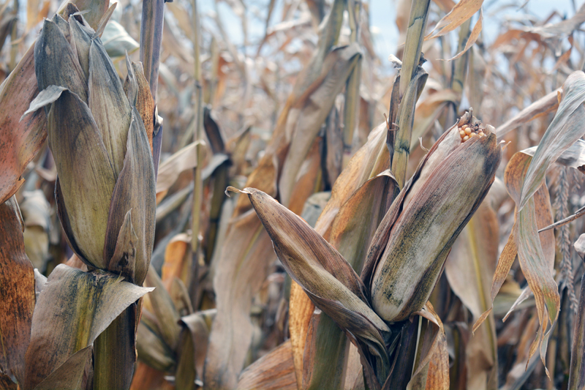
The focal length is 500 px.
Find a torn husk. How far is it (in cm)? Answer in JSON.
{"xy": [429, 219], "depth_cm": 43.9}
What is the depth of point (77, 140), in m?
0.447
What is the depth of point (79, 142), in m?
0.448
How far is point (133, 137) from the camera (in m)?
0.457
